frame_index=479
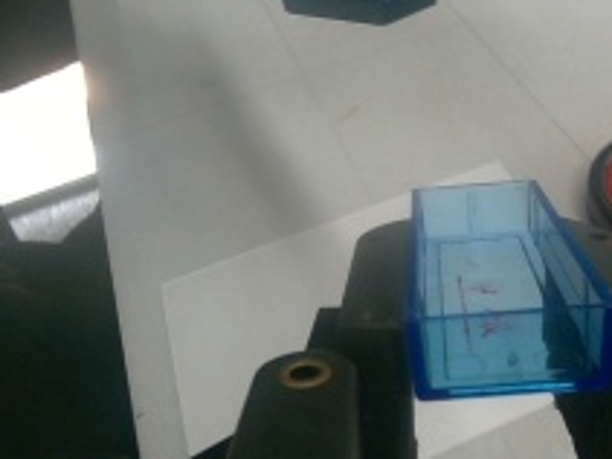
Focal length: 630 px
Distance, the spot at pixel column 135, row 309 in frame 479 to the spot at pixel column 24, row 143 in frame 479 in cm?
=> about 117.4 cm
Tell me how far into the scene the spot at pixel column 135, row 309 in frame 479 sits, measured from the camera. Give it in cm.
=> about 25.4 cm
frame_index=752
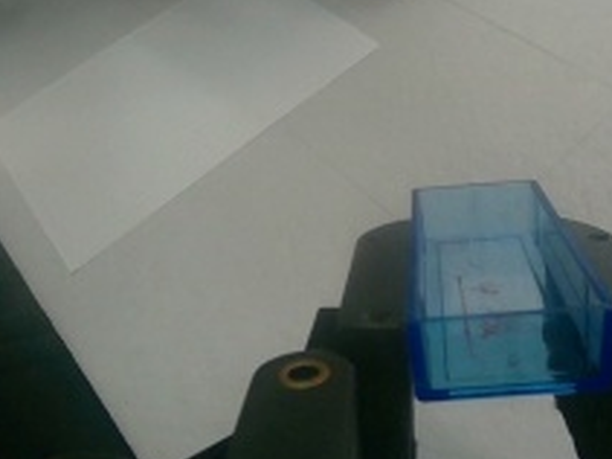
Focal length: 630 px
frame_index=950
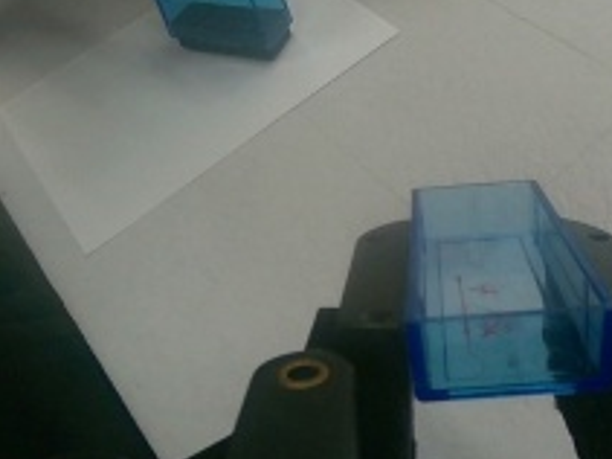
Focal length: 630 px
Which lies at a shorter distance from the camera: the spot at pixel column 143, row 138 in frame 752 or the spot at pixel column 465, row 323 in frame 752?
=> the spot at pixel column 465, row 323 in frame 752
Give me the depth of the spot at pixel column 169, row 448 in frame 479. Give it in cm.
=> about 21.4 cm
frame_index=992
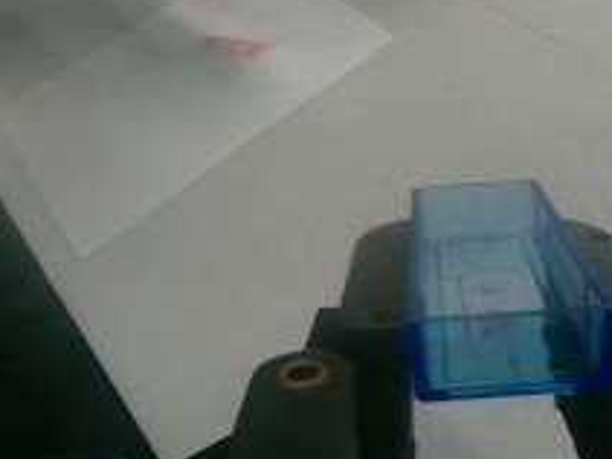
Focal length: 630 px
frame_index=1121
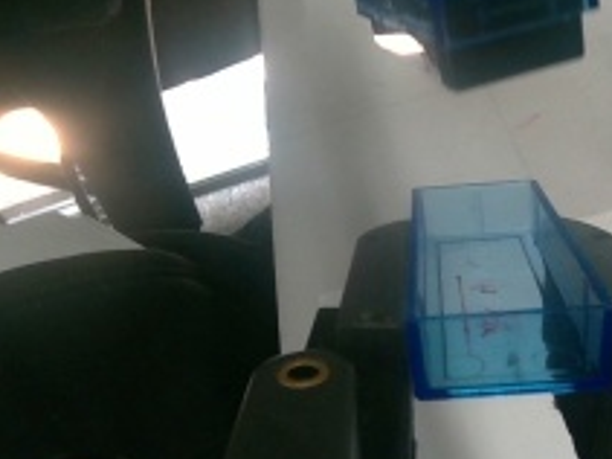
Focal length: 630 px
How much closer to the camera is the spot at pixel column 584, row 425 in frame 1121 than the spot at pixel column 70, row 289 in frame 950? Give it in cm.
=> 15.8 cm
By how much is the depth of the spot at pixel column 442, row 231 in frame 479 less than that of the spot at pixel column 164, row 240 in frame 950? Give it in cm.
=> 11.5 cm
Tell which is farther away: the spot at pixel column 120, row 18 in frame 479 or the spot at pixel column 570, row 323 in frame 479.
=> the spot at pixel column 120, row 18 in frame 479
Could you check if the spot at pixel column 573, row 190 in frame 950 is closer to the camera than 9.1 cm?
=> no
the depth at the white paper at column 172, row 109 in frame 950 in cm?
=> about 27.2 cm
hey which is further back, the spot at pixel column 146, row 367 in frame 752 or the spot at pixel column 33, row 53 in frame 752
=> the spot at pixel column 33, row 53 in frame 752
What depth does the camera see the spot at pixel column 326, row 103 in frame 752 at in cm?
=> about 25.3 cm
